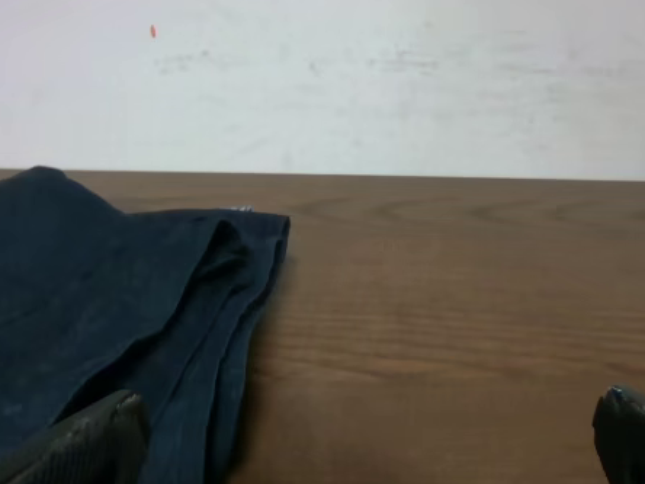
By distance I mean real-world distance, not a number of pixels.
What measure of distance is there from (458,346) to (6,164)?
0.582 m

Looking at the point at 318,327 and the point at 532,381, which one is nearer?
the point at 532,381

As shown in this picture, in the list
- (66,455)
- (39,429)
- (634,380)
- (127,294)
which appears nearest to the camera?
(66,455)

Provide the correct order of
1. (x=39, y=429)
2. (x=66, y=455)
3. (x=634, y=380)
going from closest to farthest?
1. (x=66, y=455)
2. (x=39, y=429)
3. (x=634, y=380)

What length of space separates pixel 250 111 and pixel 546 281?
37.8 centimetres

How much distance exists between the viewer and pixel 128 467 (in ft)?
0.299

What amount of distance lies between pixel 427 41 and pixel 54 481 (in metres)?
0.538

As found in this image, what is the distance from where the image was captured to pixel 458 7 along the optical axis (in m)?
0.499

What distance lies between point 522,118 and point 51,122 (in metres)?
0.559

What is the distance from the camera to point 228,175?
2.014ft

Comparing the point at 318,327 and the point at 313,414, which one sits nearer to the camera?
the point at 313,414

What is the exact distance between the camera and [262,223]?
14.48 inches

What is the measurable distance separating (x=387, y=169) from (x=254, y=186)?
0.166 m

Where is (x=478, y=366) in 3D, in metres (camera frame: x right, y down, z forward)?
(0.112, 0.089, 0.326)

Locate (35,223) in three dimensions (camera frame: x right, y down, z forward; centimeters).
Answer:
(-19.5, -1.3, 34.5)

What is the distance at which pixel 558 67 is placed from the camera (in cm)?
52.5

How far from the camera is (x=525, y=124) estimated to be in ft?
1.839

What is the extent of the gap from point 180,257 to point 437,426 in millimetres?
188

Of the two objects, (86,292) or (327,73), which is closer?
(86,292)

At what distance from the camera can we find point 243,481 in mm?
262

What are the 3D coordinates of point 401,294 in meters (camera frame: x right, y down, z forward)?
(0.069, 0.045, 0.399)

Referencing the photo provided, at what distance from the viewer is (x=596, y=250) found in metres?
0.451

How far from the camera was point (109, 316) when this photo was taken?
262mm
